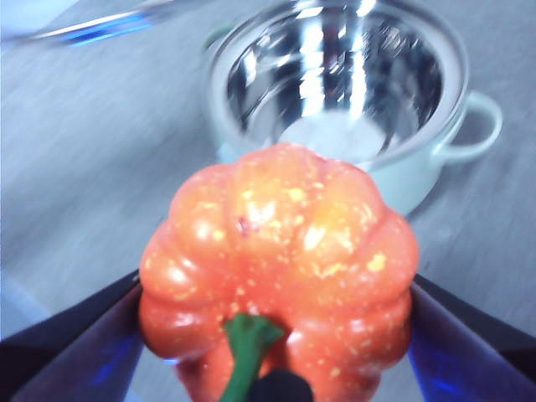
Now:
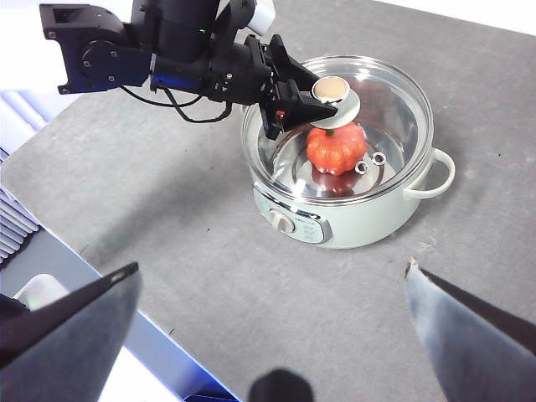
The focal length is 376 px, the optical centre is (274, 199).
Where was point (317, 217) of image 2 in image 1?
hidden
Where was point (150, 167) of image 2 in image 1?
[85, 140]
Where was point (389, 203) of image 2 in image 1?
[411, 172]
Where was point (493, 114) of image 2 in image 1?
[516, 67]
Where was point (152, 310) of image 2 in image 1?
hidden
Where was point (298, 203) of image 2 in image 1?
hidden
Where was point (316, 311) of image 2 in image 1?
hidden
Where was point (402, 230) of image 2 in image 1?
[416, 212]
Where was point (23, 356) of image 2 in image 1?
on the gripper
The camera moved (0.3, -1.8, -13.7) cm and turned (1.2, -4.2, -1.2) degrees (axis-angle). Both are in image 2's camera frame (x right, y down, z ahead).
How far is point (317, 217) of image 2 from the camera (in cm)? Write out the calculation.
Same point in image 1: hidden, so can't triangulate
Depth ≈ 44.6 cm
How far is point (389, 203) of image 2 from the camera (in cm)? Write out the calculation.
Same point in image 1: (411, 172)
Lens distortion: small
Corrected for the turn = (411, 172) rotated by (-1.2, 4.2, 1.2) degrees = (443, 182)
Disparity in x = 443 − 389 = 54 px
Pixels from centre = 443 − 274 = 169 px
Depth = (focal length × move right − pixels from centre × move ahead) / disparity = (376 × 0.3 − 169 × (-13.7)) / 54 = (112.8 − (-2315.3)) / 54 = 2428.1 / 54 = 45.0 cm
